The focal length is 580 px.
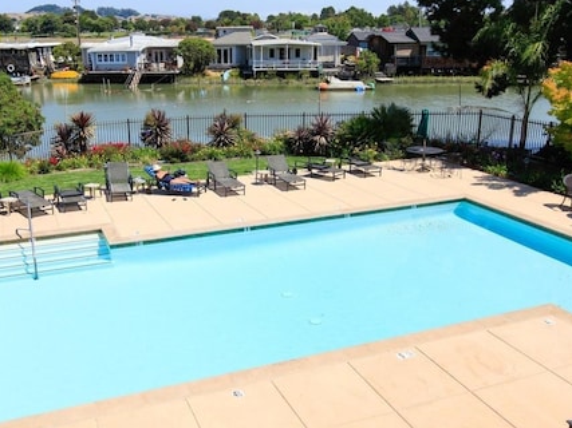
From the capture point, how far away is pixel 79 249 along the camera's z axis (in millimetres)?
11670

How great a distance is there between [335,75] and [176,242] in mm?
51450

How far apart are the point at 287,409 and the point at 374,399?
103 cm

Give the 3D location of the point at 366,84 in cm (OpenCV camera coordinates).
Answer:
(765, -1242, 5578)

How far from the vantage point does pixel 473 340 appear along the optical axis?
8.14 meters

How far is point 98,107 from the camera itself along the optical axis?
4406cm

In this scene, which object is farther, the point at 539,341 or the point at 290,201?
the point at 290,201

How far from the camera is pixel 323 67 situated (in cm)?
6346

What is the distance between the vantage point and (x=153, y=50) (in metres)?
63.7

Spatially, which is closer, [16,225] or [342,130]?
[16,225]

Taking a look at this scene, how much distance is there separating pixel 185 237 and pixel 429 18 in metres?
13.1

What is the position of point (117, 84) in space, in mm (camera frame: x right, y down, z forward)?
(-18067, -13845, 60417)

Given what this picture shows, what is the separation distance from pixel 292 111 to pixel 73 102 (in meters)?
21.1

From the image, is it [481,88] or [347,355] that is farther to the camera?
[481,88]

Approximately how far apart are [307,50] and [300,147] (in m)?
45.5

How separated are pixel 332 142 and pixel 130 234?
9.30 metres

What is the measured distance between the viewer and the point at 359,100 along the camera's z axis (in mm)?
47468

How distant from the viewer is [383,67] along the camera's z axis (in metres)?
64.4

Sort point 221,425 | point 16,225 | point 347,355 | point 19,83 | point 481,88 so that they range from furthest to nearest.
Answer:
1. point 19,83
2. point 481,88
3. point 16,225
4. point 347,355
5. point 221,425

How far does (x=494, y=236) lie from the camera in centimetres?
1356

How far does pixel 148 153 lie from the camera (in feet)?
62.0

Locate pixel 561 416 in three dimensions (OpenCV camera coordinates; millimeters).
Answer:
(2984, 2199, 6555)

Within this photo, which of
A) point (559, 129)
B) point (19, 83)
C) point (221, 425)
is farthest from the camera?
point (19, 83)
